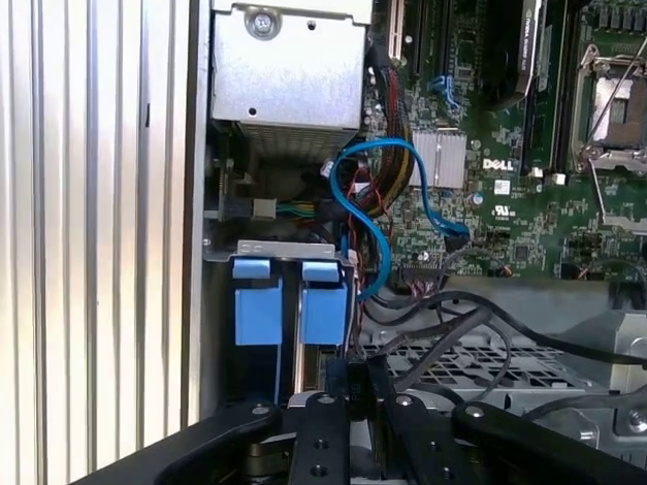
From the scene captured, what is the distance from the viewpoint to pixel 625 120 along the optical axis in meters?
0.34

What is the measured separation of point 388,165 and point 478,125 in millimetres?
113

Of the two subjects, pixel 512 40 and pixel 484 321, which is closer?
pixel 512 40

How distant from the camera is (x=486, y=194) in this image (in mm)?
335

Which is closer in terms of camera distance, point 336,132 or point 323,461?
point 323,461

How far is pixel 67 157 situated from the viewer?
30.9 cm

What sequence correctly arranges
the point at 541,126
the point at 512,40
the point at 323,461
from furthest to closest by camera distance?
the point at 541,126 > the point at 512,40 > the point at 323,461

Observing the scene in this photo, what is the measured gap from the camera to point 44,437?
1.059 ft

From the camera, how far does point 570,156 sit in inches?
13.39

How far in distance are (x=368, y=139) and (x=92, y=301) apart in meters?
0.25

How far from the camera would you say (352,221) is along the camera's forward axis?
262 mm

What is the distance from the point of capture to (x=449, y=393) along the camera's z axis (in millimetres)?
245

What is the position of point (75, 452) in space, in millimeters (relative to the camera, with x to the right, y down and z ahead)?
(-203, 172, 327)

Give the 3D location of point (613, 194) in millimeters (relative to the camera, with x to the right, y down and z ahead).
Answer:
(249, -41, 349)

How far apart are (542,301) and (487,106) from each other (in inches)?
7.10

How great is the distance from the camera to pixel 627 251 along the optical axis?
0.35 meters

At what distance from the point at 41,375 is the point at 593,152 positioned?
0.48 m

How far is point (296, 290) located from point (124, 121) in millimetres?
215

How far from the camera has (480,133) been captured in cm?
32.9

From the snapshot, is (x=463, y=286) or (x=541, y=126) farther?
(x=463, y=286)

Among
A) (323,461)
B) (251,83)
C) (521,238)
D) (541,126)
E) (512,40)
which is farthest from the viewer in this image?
(521,238)

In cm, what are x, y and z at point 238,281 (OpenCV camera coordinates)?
(-3.8, 1.8, 18.5)

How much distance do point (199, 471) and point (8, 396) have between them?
1.082 ft
